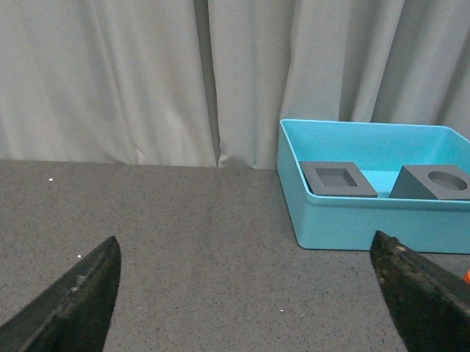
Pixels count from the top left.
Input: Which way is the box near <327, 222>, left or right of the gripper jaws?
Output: Aligning the TCP with the box near <327, 222> requires a shift to the right.
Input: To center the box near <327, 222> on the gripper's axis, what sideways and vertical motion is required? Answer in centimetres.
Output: The alignment correction needed for the box near <327, 222> in the end effector's frame is 14.4cm to the right and 18.9cm down.
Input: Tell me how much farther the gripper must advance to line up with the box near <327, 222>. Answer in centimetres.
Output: For the fingertips to be even with the box near <327, 222>, the arm must advance 26.5cm.
